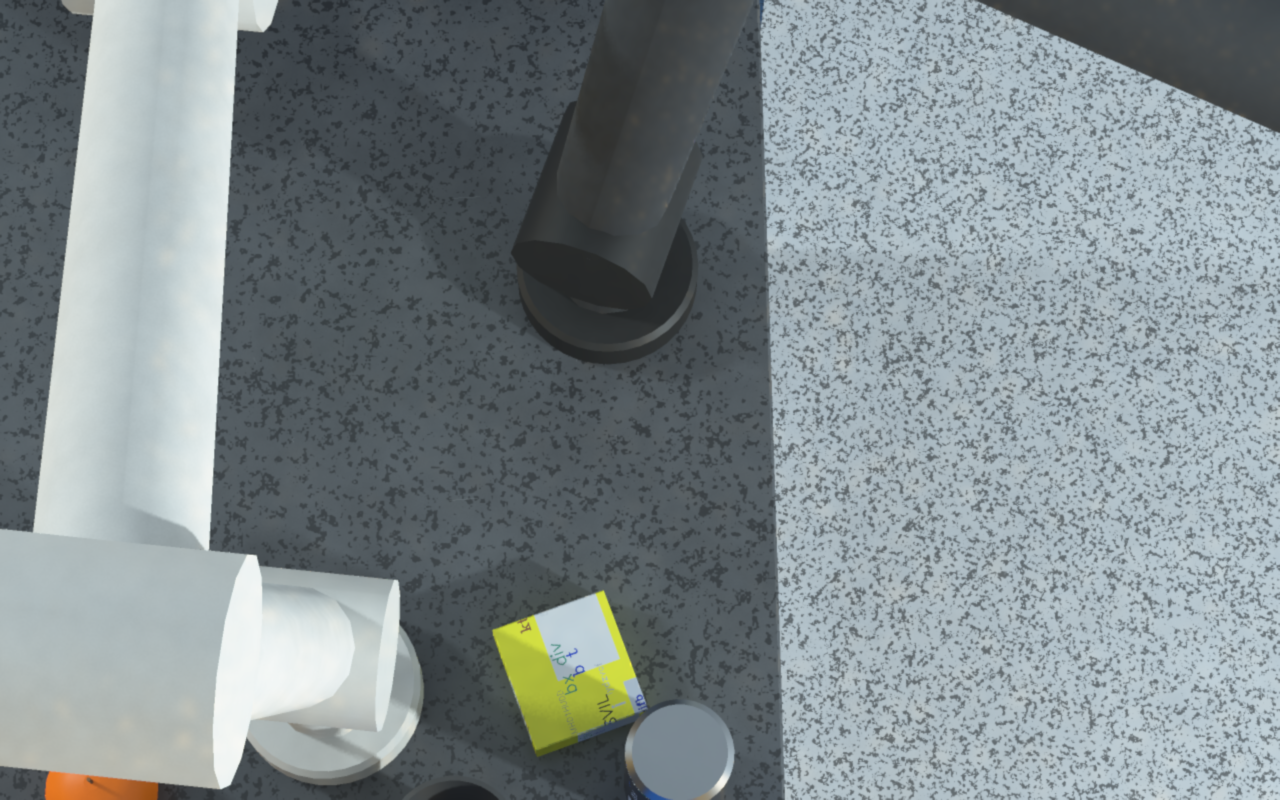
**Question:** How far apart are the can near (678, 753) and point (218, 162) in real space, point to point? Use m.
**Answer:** 0.52 m.

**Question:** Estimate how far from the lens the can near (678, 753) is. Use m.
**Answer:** 1.48 m.

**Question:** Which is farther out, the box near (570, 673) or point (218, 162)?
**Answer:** The box near (570, 673).

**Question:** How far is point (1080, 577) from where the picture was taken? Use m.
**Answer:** 2.31 m.

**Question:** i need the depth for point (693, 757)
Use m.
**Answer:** 1.48 m.

